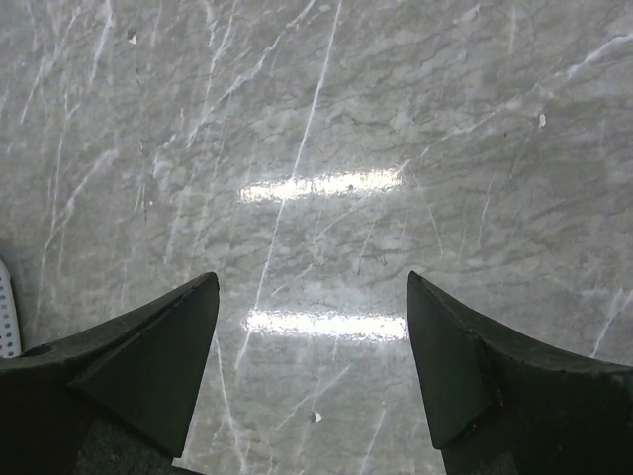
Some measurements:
[INFO] 3D distance between the spot at pixel (x=448, y=327) and the spot at pixel (x=283, y=331): 9.3 inches
[INFO] the spot at pixel (x=503, y=140) depth: 9.6 inches
[INFO] the spot at pixel (x=212, y=85) ↔ the spot at pixel (x=503, y=140) distance: 9.5 inches
[INFO] depth reading for the spot at pixel (x=278, y=461): 12.7 inches
[INFO] farther from camera (the spot at pixel (x=410, y=428) vs the spot at pixel (x=212, y=85)): the spot at pixel (x=212, y=85)
[INFO] distance from camera to the spot at pixel (x=448, y=327): 3.8 inches
